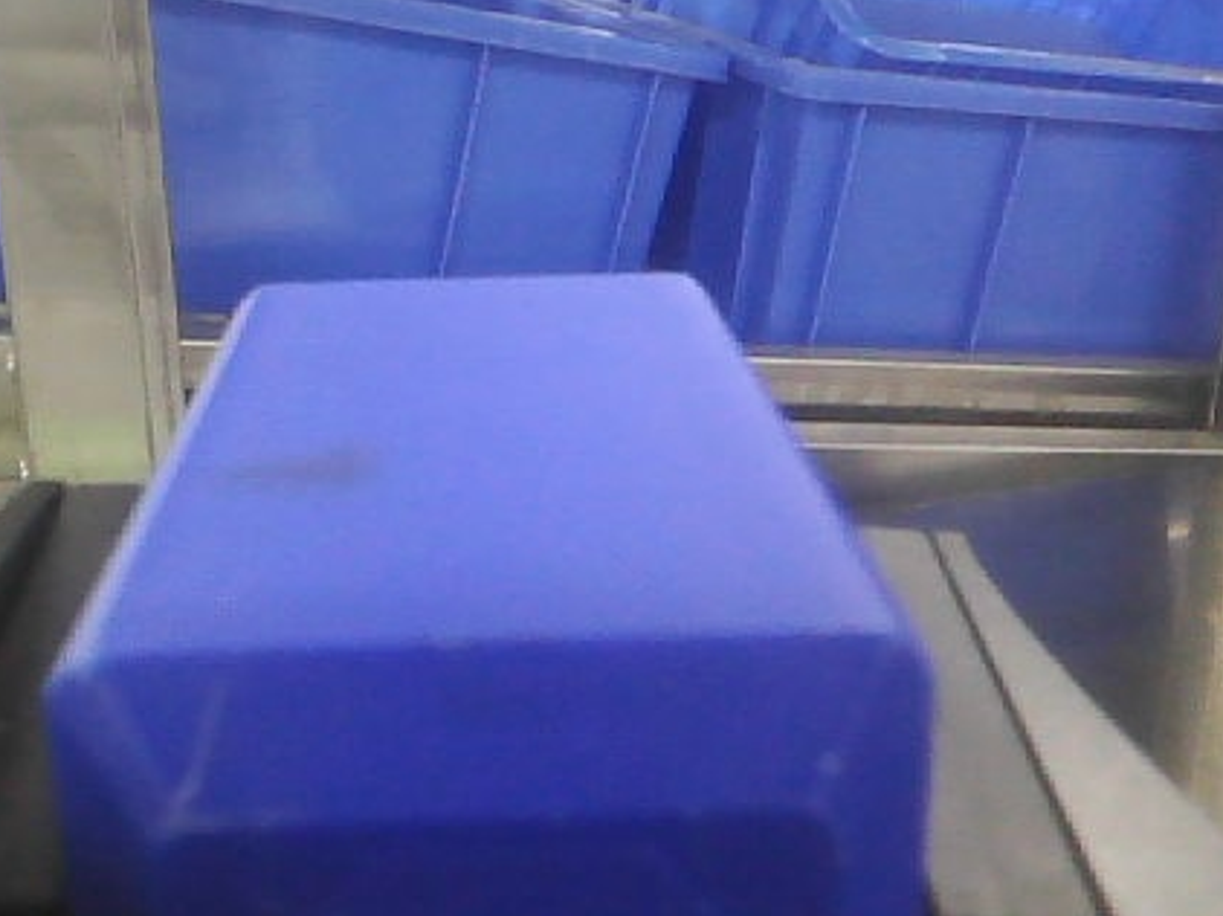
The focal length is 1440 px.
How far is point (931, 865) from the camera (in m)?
0.075
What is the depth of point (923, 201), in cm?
75.6
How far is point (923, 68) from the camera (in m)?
0.733
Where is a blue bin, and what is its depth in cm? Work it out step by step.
Position in the image: (497, 682)
Edge pixels: (59, 666), (925, 666)
Size in the image = 925 - 59 = 866 px
True size ≈ 4.1 cm
Distance = focal length · true size / size in the image = 1440 · 4.1 / 866 = 6.8 cm
